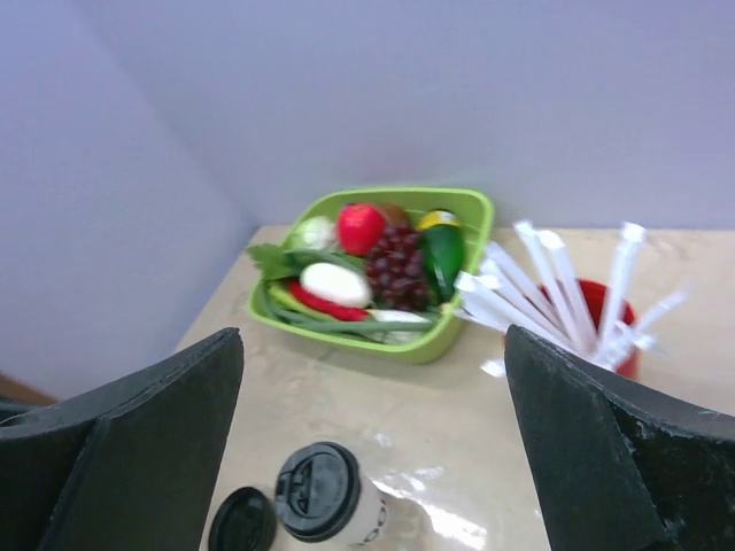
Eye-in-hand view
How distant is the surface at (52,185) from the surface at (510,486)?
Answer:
Roughly 30.5 in.
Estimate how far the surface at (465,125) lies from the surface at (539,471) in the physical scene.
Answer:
Roughly 21.2 in.
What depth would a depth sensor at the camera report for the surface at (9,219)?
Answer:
Roughly 25.9 in.
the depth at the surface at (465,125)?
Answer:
Roughly 23.1 in.
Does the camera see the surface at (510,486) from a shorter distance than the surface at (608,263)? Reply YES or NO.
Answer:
YES.
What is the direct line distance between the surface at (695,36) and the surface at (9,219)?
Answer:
Roughly 34.5 in.
